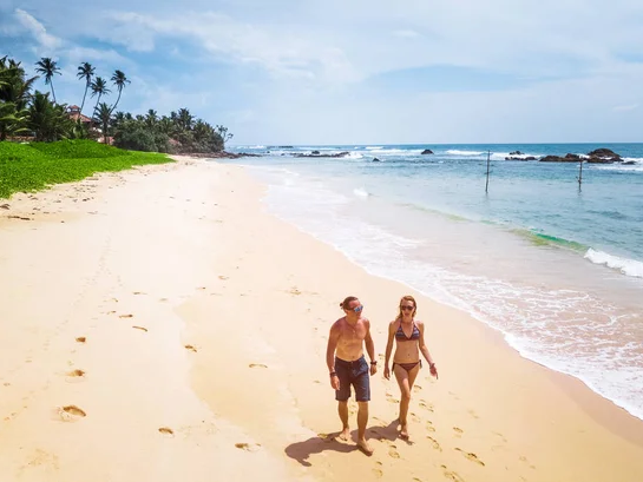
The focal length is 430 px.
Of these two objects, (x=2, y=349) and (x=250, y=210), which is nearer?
(x=2, y=349)

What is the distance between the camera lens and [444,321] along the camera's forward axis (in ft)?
27.6

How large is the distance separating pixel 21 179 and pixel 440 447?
21.0m

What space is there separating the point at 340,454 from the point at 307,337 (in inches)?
112

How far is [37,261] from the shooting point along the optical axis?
8.51m

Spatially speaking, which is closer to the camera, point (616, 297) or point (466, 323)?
point (466, 323)

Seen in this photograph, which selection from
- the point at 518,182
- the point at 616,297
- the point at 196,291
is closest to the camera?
the point at 196,291

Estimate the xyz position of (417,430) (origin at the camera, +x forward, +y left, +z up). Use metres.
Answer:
(4.87, -1.08, -2.15)

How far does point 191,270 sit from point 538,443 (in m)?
7.18

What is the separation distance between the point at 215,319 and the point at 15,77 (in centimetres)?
4711

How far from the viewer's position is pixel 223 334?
6.64 meters

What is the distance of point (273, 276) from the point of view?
33.6ft

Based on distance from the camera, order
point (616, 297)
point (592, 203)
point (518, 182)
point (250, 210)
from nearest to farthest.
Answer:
point (616, 297) → point (250, 210) → point (592, 203) → point (518, 182)

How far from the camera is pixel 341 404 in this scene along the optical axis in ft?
14.7

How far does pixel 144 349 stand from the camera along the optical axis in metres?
5.70

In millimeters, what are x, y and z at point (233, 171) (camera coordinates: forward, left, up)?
(49751, 10067, 7933)

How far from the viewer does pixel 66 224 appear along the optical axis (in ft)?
39.6

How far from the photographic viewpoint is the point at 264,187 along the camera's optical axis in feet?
109

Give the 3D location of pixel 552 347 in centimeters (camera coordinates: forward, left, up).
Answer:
(745, -404, -185)

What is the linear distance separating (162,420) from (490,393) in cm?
431

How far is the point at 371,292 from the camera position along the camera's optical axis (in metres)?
9.80

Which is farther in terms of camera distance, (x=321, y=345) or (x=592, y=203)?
(x=592, y=203)

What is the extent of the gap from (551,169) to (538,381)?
223 ft
